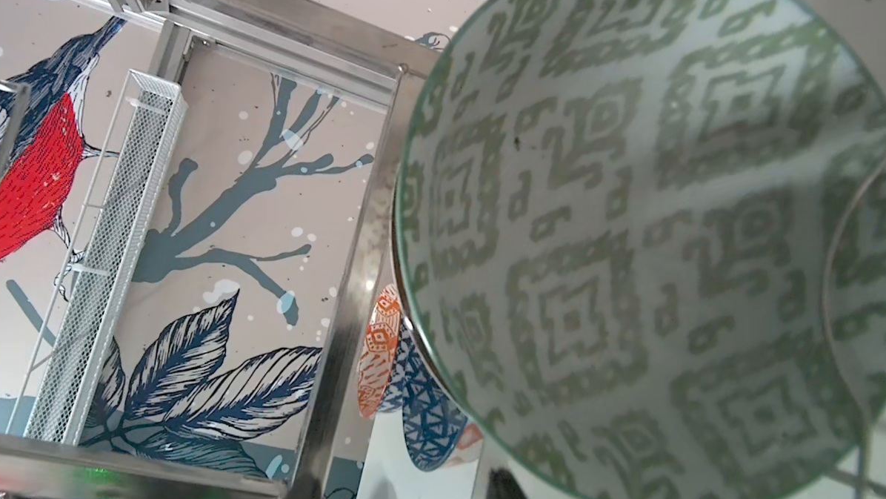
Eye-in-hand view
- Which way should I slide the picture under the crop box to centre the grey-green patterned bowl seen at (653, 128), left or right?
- Left.
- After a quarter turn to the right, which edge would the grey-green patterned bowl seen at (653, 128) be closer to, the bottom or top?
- Bottom.
